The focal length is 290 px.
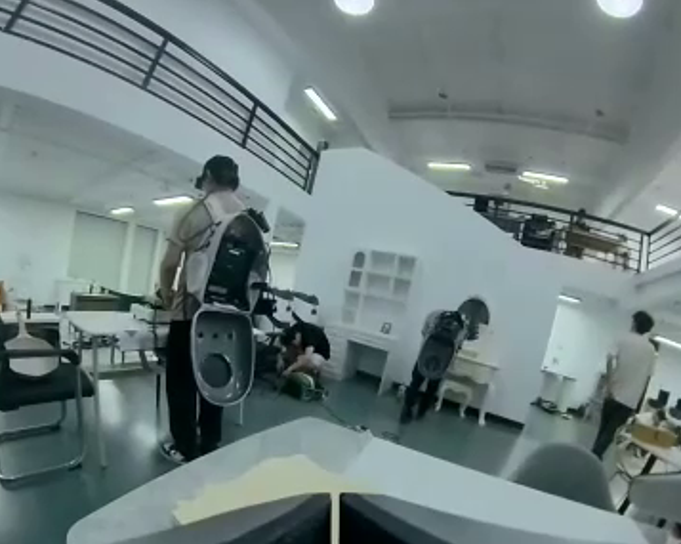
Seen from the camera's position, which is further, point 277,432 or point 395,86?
point 395,86

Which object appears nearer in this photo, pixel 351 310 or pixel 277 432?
pixel 277 432

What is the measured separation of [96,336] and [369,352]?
359.1 centimetres

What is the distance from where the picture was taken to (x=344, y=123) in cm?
624.8

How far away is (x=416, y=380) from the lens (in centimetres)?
273.1

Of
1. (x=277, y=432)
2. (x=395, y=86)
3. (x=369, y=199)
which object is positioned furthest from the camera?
(x=395, y=86)

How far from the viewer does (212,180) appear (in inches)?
56.39

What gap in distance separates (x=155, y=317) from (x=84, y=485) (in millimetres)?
988

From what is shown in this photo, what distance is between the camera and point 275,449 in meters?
0.523

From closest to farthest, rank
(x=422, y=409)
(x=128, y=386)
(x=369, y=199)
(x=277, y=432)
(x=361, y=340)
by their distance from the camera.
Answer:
(x=277, y=432) → (x=128, y=386) → (x=422, y=409) → (x=361, y=340) → (x=369, y=199)

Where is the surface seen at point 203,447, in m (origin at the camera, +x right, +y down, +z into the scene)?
(-0.786, 0.952, 1.313)

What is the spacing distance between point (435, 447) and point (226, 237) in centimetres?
236.6

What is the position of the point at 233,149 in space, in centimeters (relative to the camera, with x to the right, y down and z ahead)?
(-137.3, -165.9, 372.0)

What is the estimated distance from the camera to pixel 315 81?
526.5 centimetres

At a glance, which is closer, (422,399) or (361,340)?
(422,399)

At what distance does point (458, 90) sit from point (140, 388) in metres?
7.360

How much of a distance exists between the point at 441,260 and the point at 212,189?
3.240 meters

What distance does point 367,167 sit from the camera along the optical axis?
4.724 meters

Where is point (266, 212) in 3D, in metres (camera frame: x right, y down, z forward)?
(-1.123, -0.930, 4.443)

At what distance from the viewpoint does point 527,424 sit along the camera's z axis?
325.2 centimetres

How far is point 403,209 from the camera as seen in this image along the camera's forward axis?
14.144ft

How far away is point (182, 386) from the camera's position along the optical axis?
1.293 m

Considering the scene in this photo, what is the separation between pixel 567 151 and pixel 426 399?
6.827 meters
